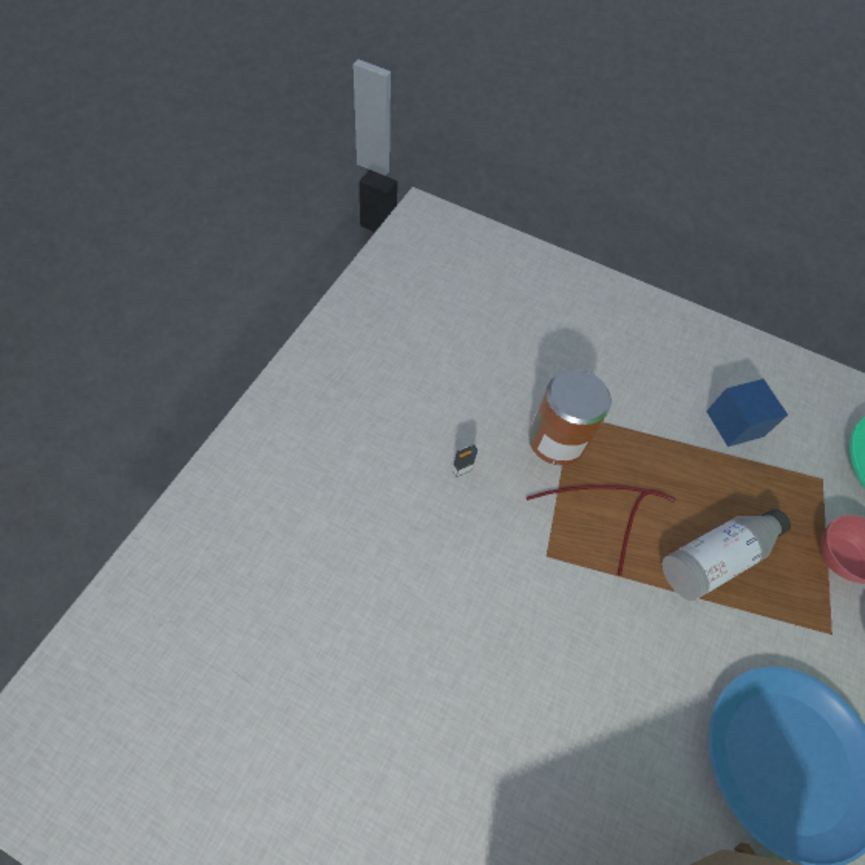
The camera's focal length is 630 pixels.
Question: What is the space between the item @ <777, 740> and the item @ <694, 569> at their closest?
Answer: 0.084 metres

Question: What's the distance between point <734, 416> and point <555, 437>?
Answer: 0.246 metres

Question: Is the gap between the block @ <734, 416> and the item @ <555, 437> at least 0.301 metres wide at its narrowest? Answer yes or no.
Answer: No

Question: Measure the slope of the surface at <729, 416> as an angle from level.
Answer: 90°

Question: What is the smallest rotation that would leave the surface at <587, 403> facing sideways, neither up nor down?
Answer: 90°

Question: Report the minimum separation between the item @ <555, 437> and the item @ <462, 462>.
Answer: 0.082 metres

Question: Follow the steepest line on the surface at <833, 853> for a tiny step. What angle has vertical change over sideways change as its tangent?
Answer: 37°

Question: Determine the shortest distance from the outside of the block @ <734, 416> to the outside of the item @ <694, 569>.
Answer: 0.099 metres

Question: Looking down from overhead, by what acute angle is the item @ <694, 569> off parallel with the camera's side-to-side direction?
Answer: 28°

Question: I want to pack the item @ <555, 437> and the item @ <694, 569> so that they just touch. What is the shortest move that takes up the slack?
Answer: 0.152 metres

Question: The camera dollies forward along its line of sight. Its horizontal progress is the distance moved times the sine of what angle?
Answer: 30°

